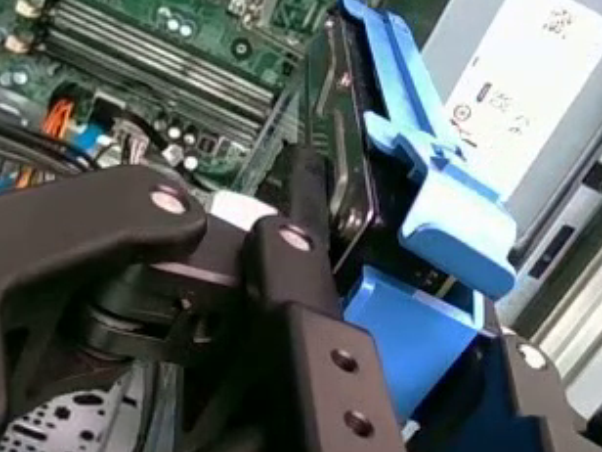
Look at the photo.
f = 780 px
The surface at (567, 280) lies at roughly 32 cm from the camera.
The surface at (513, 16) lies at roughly 28 cm from the camera.
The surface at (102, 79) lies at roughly 44 cm from the camera.
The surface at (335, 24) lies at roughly 22 cm from the camera.
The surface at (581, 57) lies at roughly 29 cm from the camera.
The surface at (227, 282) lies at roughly 11 cm from the camera.
